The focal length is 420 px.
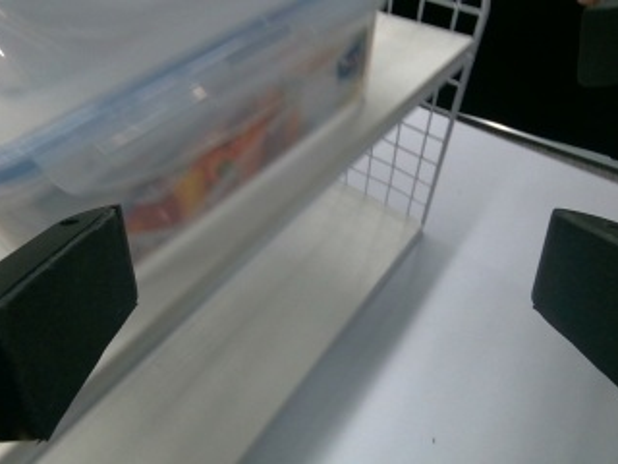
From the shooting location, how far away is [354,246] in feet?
1.321

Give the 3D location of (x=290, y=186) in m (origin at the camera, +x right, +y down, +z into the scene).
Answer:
(-0.008, -0.020, 0.186)

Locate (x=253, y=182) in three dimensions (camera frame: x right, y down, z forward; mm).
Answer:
(-24, -21, 182)

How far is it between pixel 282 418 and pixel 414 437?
98mm

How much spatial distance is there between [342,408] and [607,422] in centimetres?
19.7

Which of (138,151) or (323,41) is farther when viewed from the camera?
(323,41)

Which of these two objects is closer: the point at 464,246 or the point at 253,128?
the point at 253,128

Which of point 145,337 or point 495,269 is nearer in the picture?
point 145,337

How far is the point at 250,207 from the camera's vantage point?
0.582 ft

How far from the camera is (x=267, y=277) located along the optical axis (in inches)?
14.96

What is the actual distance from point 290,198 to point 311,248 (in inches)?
8.70

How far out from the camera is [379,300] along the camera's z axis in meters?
0.381

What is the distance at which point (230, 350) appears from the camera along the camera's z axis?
33.5cm

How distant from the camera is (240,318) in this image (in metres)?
0.353

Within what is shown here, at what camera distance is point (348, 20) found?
0.175 meters

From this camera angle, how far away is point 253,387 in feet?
1.037

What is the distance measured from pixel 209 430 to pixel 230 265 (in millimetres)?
187

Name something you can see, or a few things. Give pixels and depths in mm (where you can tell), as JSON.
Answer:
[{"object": "wire end panel", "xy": [418, 153]}, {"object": "box", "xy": [136, 116], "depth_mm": 121}]
